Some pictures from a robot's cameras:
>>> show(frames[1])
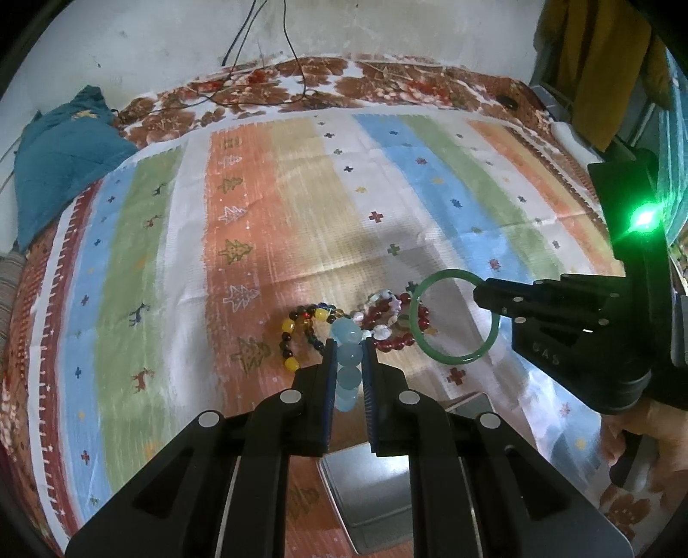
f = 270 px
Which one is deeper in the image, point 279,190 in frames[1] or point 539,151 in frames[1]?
point 539,151 in frames[1]
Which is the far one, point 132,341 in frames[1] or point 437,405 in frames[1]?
point 132,341 in frames[1]
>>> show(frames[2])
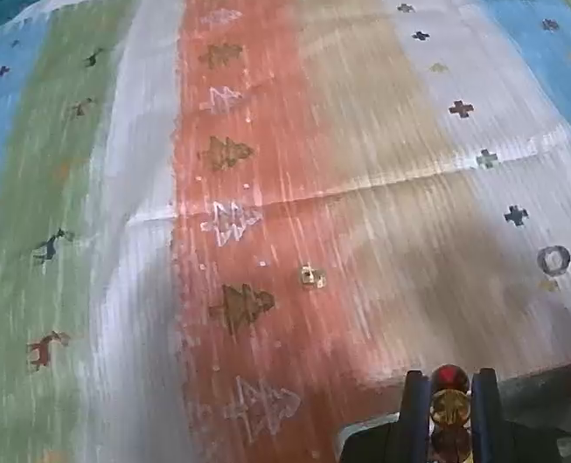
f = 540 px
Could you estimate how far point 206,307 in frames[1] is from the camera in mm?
265 mm
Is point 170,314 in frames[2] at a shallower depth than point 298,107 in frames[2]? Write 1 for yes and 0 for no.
1
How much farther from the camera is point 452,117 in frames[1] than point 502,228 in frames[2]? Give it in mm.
255 mm
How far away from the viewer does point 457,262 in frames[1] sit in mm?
326 mm
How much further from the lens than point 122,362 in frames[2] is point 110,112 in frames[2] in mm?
154 mm
